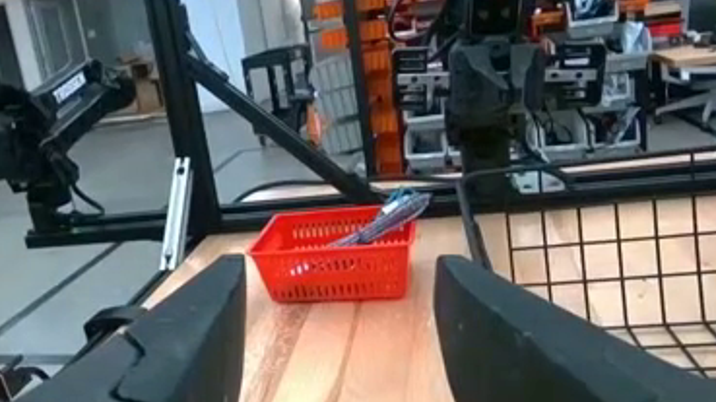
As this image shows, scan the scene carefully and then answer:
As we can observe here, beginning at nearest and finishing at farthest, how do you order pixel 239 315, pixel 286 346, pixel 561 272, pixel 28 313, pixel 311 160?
pixel 239 315, pixel 286 346, pixel 561 272, pixel 311 160, pixel 28 313

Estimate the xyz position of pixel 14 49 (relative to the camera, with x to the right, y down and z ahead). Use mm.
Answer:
(-2850, -1256, 4863)

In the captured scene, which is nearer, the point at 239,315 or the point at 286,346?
the point at 239,315

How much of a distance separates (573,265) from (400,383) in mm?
232

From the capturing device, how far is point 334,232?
658mm

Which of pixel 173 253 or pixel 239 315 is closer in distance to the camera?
pixel 239 315

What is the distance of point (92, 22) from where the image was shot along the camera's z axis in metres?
4.921

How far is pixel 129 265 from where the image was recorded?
9.731 ft

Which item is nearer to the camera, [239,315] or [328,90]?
[239,315]

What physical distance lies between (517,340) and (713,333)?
45.7cm

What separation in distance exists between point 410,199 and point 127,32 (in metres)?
4.981

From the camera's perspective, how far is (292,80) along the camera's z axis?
4558mm

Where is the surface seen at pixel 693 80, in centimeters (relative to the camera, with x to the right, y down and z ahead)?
(184.5, -67.5, 372.4)

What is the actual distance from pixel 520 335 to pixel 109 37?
5.478 m

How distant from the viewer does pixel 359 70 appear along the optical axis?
2512 millimetres

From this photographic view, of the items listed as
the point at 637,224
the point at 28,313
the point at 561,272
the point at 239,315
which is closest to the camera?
the point at 239,315

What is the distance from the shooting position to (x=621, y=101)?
214.3 cm

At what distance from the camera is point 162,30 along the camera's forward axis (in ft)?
2.384

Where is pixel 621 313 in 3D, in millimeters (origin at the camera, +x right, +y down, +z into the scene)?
(199, 85, 513)

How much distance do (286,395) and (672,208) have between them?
0.467 meters

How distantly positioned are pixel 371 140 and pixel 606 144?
87.2cm

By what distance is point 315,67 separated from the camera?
8.816 ft

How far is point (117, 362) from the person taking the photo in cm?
6.5
